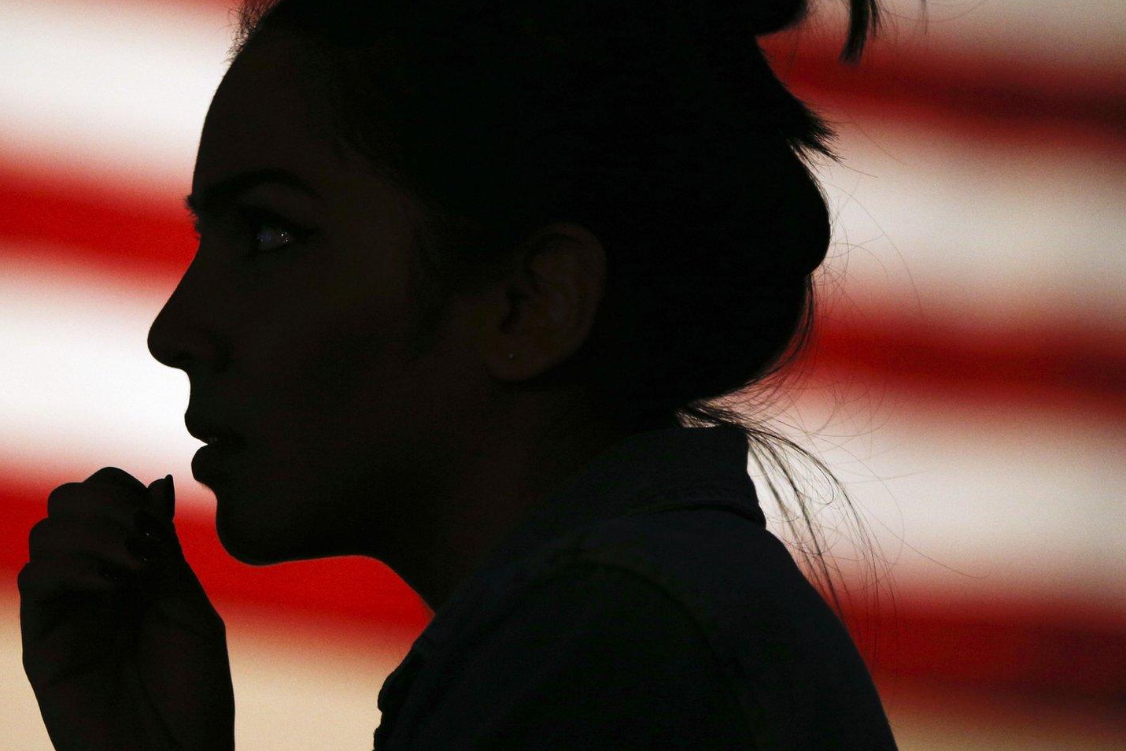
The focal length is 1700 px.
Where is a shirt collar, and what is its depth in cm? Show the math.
Pixel: (592, 502)
Edge pixels: (380, 689), (738, 428)
Apparent span = √((738 − 380)² + (689 − 428)²) = 443 px
Physical span ≈ 15.5 cm
Depth = focal length × physical span / apparent span = 1700 × 15.5 / 443 = 59.5 cm
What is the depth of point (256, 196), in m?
0.63
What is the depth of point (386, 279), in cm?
60.8
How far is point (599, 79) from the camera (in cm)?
62.7
